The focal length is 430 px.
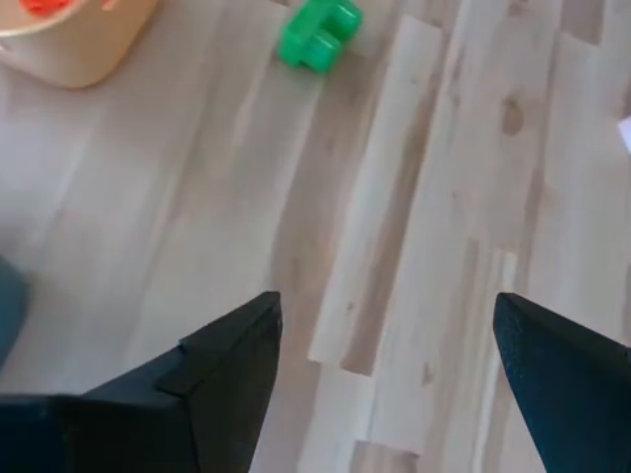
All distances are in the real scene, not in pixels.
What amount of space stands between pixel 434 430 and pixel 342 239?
143mm

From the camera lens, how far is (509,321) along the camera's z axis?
0.310ft

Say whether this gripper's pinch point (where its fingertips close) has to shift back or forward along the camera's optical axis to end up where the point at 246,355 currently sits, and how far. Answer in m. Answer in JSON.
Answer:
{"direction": "back", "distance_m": 0.029}

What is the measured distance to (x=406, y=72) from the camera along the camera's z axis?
33.2 centimetres

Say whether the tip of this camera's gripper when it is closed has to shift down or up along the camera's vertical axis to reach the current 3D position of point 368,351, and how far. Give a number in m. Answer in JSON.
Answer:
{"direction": "down", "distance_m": 0.057}

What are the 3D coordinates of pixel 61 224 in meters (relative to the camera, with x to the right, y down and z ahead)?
(-0.159, -0.008, 0.283)

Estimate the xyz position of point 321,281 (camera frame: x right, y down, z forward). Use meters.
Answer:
(0.005, 0.031, 0.291)

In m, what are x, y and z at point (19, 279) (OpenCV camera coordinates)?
(-0.173, 0.025, 0.266)

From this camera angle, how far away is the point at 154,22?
0.32 m

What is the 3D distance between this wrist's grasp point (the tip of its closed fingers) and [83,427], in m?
0.08

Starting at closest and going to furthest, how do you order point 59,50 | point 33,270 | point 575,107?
point 59,50
point 33,270
point 575,107

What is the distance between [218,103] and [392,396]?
0.775 ft

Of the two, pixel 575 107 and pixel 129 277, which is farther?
pixel 575 107

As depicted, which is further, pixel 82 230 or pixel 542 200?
pixel 542 200

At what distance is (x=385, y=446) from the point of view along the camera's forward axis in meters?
0.27

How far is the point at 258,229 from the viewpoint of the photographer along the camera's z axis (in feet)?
0.97

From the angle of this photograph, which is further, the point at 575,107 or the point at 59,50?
the point at 575,107

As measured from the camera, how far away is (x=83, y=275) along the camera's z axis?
0.912 ft

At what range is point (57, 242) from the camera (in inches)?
11.04

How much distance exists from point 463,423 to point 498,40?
30.8 cm

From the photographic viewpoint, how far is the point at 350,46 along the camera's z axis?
33.1 centimetres

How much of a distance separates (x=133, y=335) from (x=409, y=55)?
0.935 ft

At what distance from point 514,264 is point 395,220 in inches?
3.85

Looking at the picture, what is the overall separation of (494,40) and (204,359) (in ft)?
1.23

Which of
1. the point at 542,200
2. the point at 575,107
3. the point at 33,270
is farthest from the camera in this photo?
the point at 575,107

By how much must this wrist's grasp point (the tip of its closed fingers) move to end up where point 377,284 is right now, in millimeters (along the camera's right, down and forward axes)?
(23, 13, 186)

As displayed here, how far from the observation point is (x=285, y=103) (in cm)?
31.6
